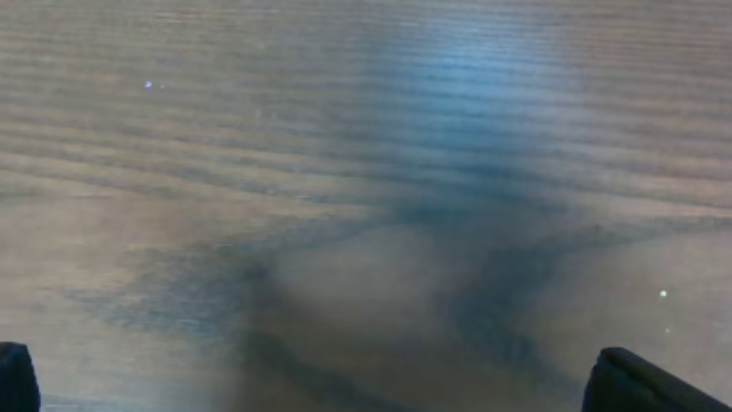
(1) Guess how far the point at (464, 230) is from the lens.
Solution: 21.0 centimetres
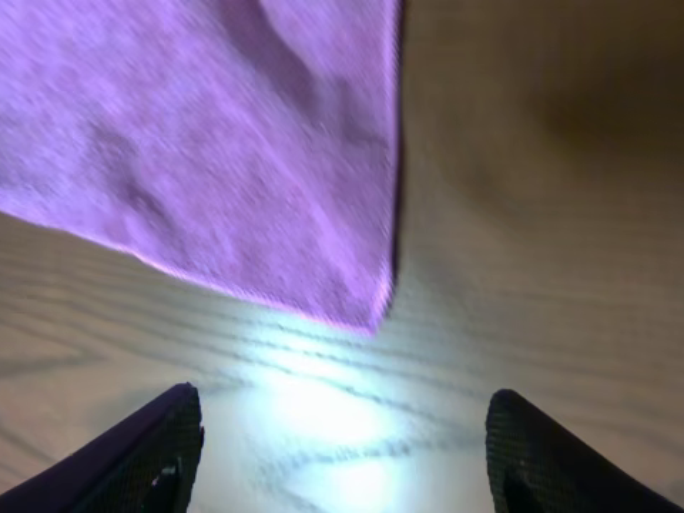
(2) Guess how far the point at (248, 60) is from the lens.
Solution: 19.2 centimetres
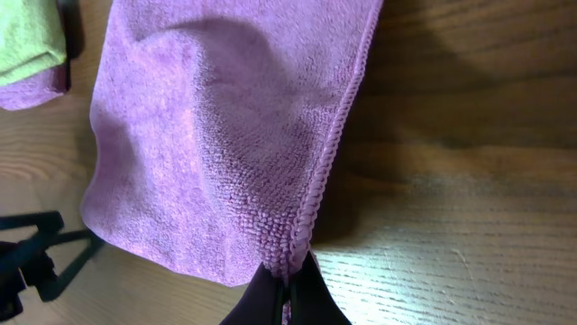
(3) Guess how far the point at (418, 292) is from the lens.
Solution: 14.5 centimetres
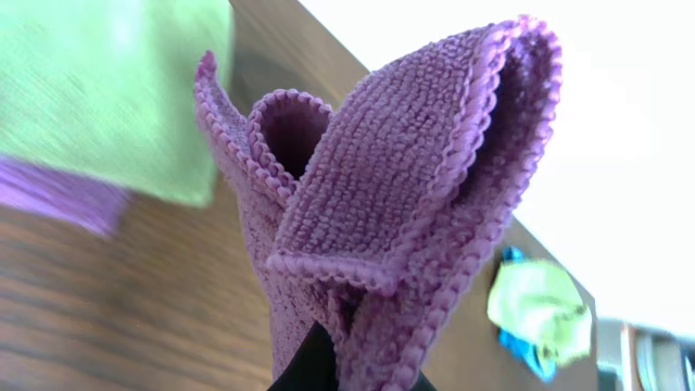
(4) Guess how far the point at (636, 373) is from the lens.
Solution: 104.5 centimetres
